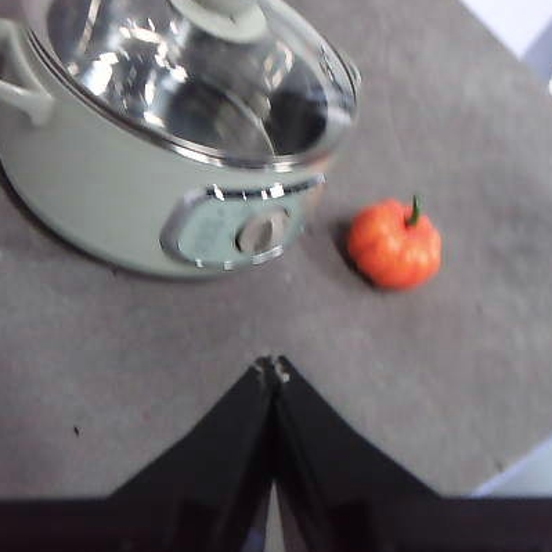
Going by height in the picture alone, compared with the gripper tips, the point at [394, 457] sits lower.
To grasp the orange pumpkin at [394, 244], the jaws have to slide right.
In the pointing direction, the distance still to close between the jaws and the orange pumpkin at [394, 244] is 0.382 m.
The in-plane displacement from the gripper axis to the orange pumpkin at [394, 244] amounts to 0.104 m to the right and 0.108 m down.
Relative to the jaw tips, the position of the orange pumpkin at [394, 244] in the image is higher.
